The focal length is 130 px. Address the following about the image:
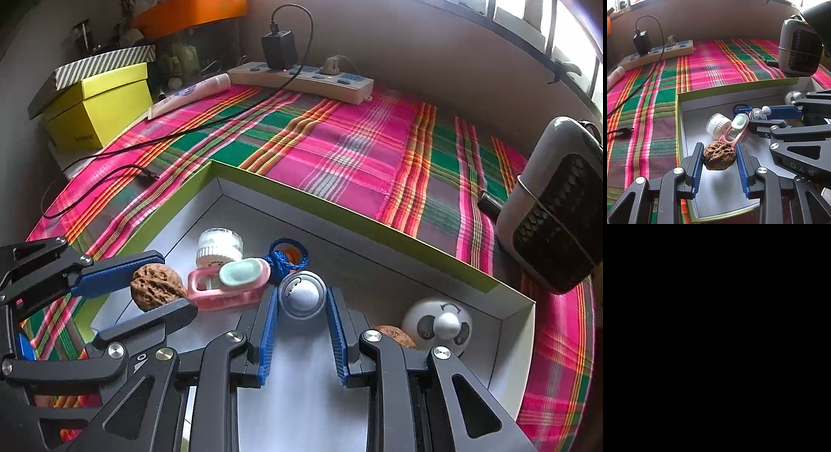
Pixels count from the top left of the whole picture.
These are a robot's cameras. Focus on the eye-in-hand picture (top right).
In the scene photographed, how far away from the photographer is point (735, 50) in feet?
1.17

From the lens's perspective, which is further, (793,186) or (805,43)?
(805,43)

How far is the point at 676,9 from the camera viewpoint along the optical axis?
351 mm

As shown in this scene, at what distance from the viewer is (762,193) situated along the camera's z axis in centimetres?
6.2

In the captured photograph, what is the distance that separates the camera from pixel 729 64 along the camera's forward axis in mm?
289

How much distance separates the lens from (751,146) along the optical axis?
0.15 metres

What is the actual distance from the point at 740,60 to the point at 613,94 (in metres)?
0.33

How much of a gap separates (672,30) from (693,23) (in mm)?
84

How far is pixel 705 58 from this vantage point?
0.32m

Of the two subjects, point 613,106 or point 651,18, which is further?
point 651,18

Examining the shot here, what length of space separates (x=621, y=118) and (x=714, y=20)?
46.7 cm

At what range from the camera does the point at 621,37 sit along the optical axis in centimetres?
33.7

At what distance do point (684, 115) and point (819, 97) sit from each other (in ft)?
0.59

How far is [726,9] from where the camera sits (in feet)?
1.28

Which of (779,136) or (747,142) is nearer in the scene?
(779,136)

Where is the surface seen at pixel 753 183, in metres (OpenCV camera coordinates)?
(0.022, 0.045, 0.070)

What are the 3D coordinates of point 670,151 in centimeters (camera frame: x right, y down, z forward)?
(-5.9, 4.8, 14.3)
